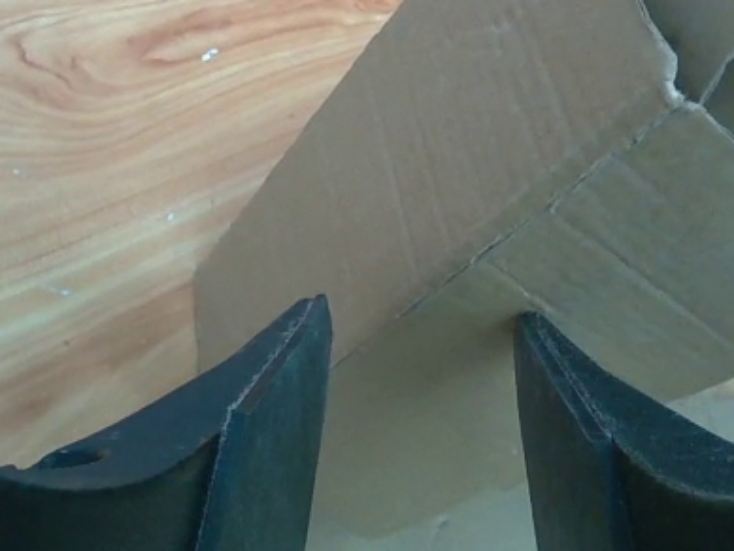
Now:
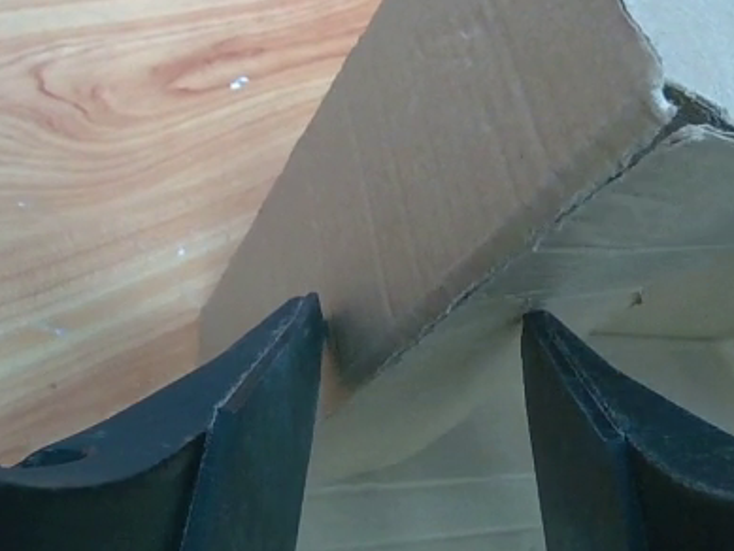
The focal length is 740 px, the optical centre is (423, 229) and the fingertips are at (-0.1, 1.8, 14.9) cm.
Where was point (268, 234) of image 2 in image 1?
[277, 200]
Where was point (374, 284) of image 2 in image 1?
[398, 242]
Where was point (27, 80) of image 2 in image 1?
[8, 49]
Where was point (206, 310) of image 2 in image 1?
[200, 271]
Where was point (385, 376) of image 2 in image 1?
[405, 323]
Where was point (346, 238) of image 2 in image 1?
[366, 202]
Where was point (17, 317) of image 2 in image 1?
[25, 280]
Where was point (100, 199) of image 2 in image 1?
[91, 166]
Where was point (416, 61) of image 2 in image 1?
[445, 48]
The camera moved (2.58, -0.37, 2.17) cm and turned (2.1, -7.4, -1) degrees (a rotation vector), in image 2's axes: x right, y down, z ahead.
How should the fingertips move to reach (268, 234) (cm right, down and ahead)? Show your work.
In image 1: (277, 200)
Lens distortion: small
Corrected for the turn = (277, 200) rotated by (-2.1, 7.4, 1) degrees = (375, 226)
Disparity in x = 375 - 268 = 107 px
Pixels from centre = 375 - 423 = -48 px
Depth = (focal length * move right - pixels from centre * move ahead) / disparity = (740 * 2.58 - (-48) * 2.17) / 107 = (1909.2 - (-104.16)) / 107 = 2013.36 / 107 = 18.8 cm
Right of the camera = (x - centre x) * depth / focal length = (268 - 423) * 18.8 / 740 = -3.9 cm
Down from the camera = (y - centre y) * depth / focal length = (234 - 229) * 18.8 / 740 = 0.1 cm
From the fingertips = (right, down, depth) - fingertips = (-3.9, 0.1, 18.8) - (-0.1, 1.8, 14.9) = (-3.8, -1.7, 3.9) cm
Between the fingers? no
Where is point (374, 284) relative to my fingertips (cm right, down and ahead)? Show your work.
In image 1: (398, 242)
Lens distortion: small
Corrected for the turn = (398, 242) rotated by (-2.1, 7.4, 1) degrees = (493, 270)
Disparity in x = 493 - 374 = 119 px
Pixels from centre = 493 - 423 = 70 px
Depth = (focal length * move right - pixels from centre * move ahead) / disparity = (740 * 2.58 - 70 * 2.17) / 119 = (1909.2 - 151.9) / 119 = 1757.3 / 119 = 14.8 cm
Right of the camera = (x - centre x) * depth / focal length = (374 - 423) * 14.8 / 740 = -1.0 cm
Down from the camera = (y - centre y) * depth / focal length = (284 - 229) * 14.8 / 740 = 1.1 cm
From the fingertips = (right, down, depth) - fingertips = (-1.0, 1.1, 14.8) - (-0.1, 1.8, 14.9) = (-0.9, -0.7, -0.1) cm
Between the fingers? yes
